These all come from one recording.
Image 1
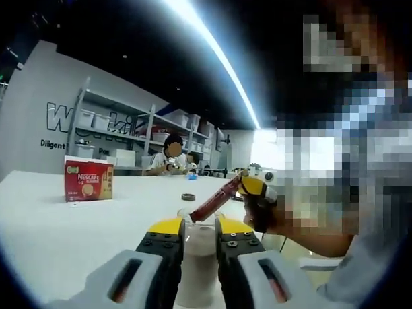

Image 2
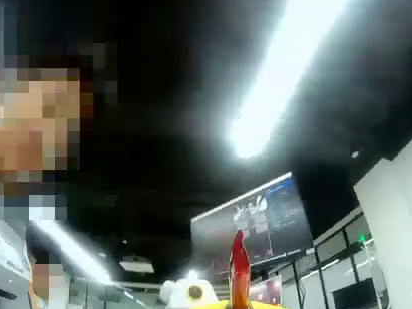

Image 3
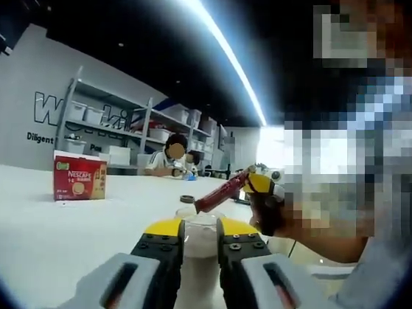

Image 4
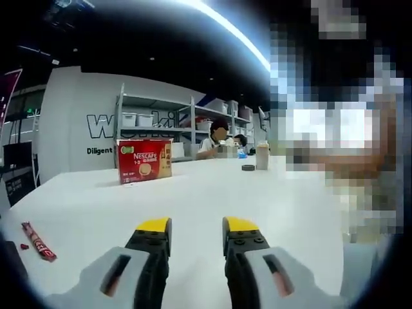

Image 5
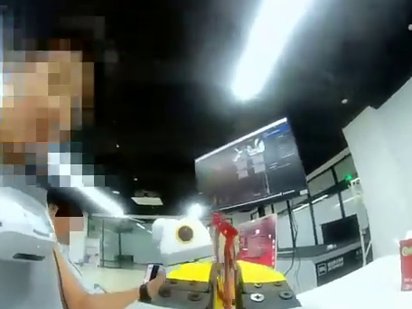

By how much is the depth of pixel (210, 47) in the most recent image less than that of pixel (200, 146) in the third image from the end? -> 3.11 m
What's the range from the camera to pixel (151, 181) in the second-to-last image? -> 0.55 m
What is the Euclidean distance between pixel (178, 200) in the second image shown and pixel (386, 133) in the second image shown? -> 2.93 m
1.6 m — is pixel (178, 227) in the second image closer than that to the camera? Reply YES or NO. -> NO
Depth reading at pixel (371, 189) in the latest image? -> 1.90 m
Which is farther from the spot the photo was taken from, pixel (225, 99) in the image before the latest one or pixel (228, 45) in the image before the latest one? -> pixel (225, 99) in the image before the latest one
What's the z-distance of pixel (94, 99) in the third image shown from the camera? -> 2.15 m
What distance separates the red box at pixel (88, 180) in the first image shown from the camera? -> 0.44 m
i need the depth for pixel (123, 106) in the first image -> 2.20 m
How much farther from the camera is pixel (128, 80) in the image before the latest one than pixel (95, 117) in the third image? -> 0.49 m
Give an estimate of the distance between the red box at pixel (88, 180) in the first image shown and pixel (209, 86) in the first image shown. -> 3.27 m
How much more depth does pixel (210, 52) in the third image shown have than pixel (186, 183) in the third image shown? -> 0.81 m
